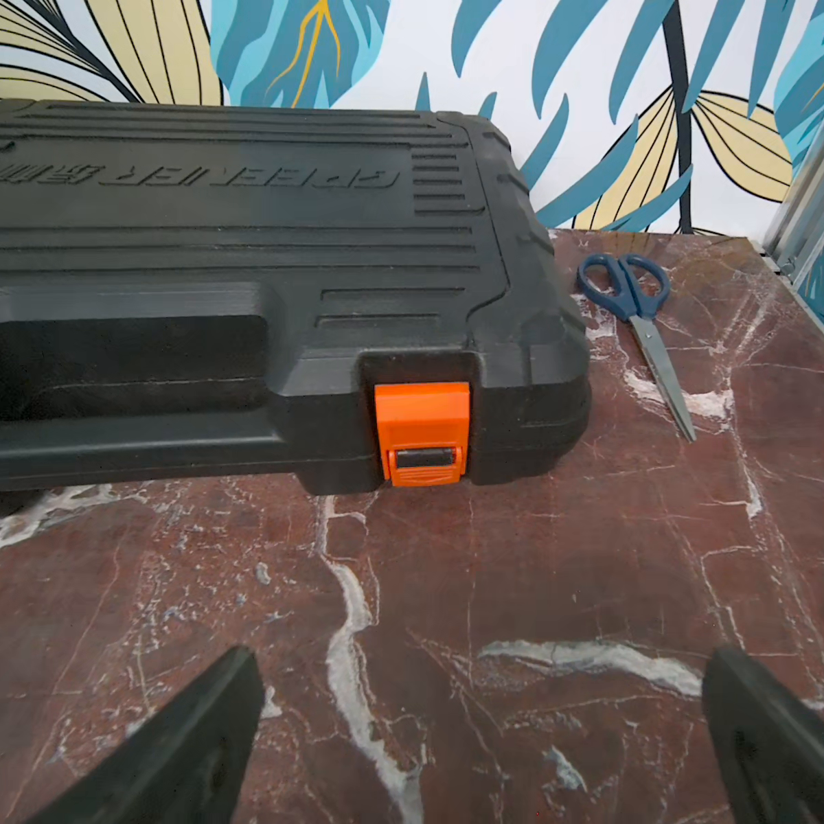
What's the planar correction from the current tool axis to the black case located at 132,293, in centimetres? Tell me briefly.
Go 14.0 cm left and 4.3 cm up.
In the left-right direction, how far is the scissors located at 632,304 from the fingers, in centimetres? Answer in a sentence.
Taken left-right from the claw, the scissors located at 632,304 is located 10.3 cm right.
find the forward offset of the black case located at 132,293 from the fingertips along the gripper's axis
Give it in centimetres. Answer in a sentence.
To be level with the black case located at 132,293, the gripper must still advance 12.0 cm.
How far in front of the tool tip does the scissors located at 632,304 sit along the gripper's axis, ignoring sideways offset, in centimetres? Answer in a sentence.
The forward offset of the scissors located at 632,304 from the gripper's fingertips along the gripper's axis is 25.6 cm.
